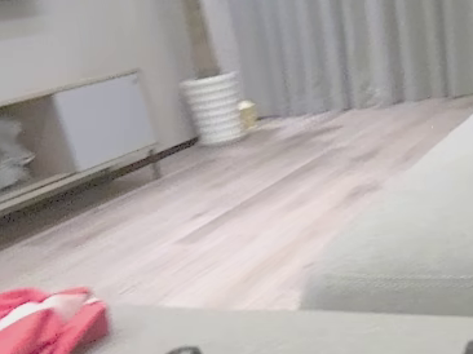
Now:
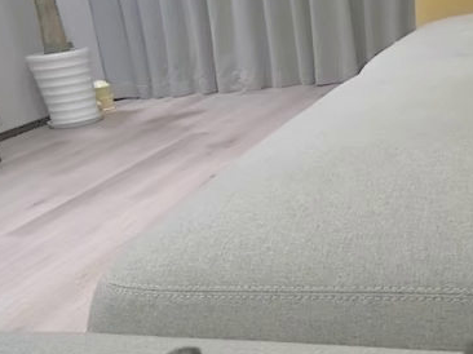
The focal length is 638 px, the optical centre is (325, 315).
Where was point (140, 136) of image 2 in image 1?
[284, 152]
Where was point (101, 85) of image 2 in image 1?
[246, 106]
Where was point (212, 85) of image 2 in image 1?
[347, 102]
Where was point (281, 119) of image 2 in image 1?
[430, 130]
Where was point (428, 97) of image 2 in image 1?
out of view
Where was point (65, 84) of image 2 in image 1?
[214, 106]
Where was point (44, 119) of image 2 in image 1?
[194, 139]
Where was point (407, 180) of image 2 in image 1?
out of view
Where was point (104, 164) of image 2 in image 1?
[253, 179]
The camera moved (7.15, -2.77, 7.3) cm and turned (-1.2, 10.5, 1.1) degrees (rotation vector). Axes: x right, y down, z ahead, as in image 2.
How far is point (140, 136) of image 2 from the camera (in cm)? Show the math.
Match in image 1: (284, 152)
Lens distortion: small
Corrected for the turn = (284, 152) rotated by (1.2, -10.5, -1.1) degrees = (160, 135)
Parallax in x = 160 - 140 = 20 px
Pixels from centre = 160 - 325 = -165 px
Depth = (focal length × move right - pixels from centre × move ahead) / parallax = (638 × 7.15 - (-165) × 7.3) / 20 = (4561.7 - (-1204.5)) / 20 = 5766.2 / 20 = 288.3 cm
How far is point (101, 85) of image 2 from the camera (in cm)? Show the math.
Match in image 1: (246, 106)
Lens distortion: small
Corrected for the turn = (246, 106) rotated by (1.2, -10.5, -1.1) degrees = (118, 85)
Parallax in x = 118 - 101 = 17 px
Pixels from centre = 118 - 325 = -207 px
Depth = (focal length × move right - pixels from centre × move ahead) / parallax = (638 × 7.15 - (-207) × 7.3) / 17 = (4561.7 - (-1511.1)) / 17 = 6072.8 / 17 = 357.2 cm
